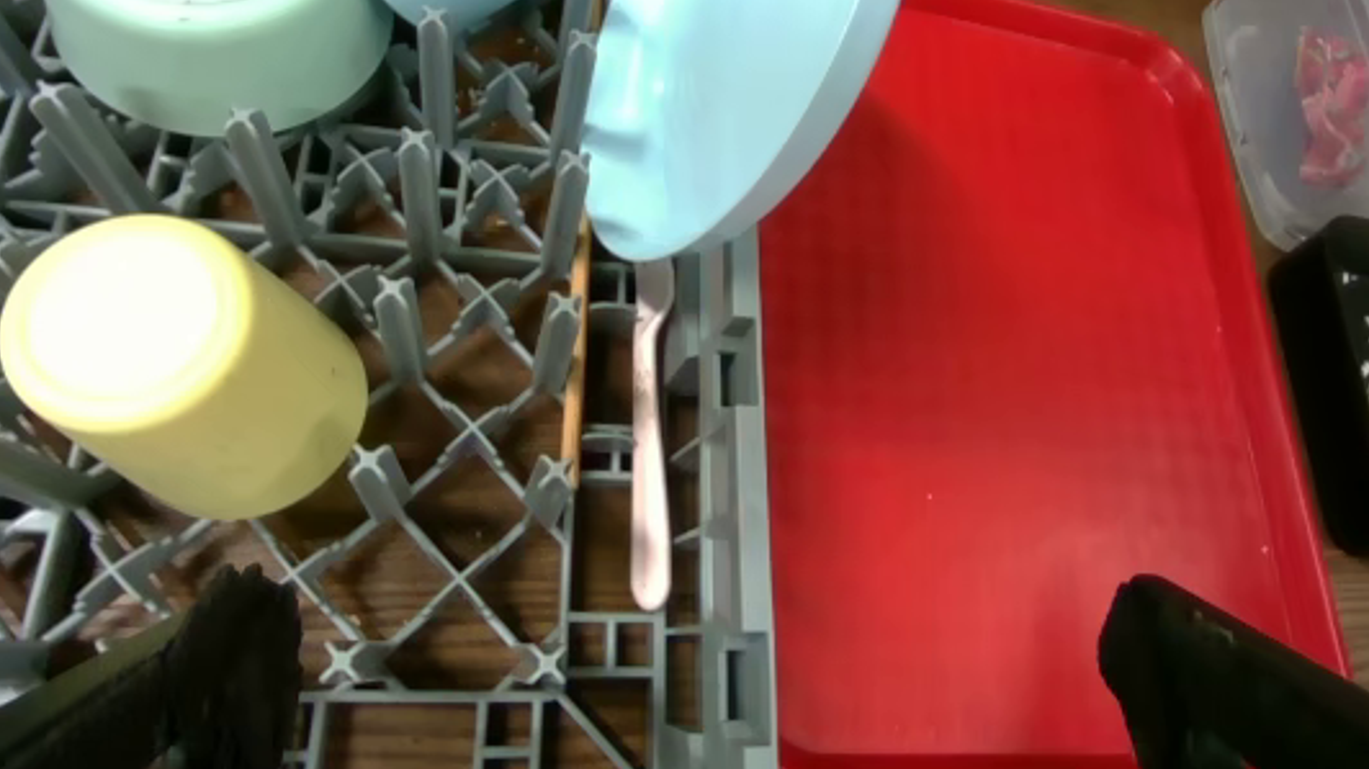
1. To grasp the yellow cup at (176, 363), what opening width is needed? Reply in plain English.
Around 62 mm across.
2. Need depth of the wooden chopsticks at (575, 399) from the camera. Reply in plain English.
Around 314 mm.
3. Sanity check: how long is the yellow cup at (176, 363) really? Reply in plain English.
close to 101 mm
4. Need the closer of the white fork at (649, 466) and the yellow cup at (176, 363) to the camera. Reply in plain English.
The yellow cup is closest.
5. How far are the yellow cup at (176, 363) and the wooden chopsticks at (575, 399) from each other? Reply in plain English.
Approximately 141 mm.
